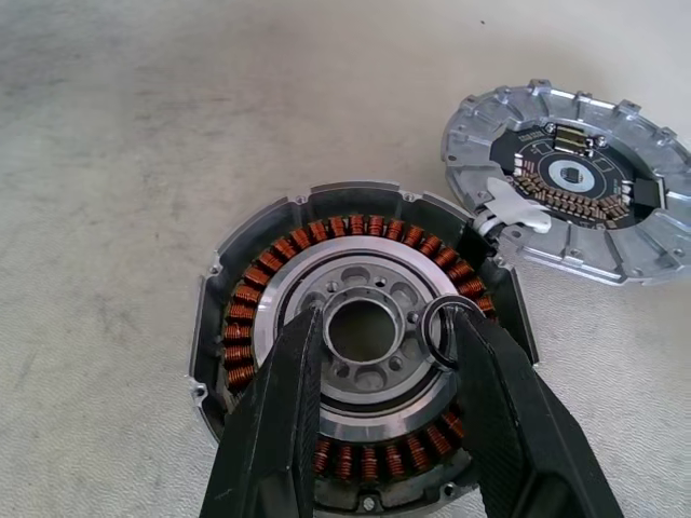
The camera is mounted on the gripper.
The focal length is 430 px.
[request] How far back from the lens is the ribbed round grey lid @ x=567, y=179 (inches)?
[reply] 5.7 in.
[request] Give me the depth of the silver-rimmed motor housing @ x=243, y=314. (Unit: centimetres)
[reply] 11.6 cm.
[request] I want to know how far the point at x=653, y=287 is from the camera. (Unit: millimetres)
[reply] 149 mm.
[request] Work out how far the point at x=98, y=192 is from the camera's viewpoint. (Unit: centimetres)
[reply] 16.4 cm.
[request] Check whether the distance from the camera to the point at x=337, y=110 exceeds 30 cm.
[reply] Nope.
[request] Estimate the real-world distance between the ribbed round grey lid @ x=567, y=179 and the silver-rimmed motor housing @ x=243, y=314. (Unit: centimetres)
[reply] 11.4 cm.
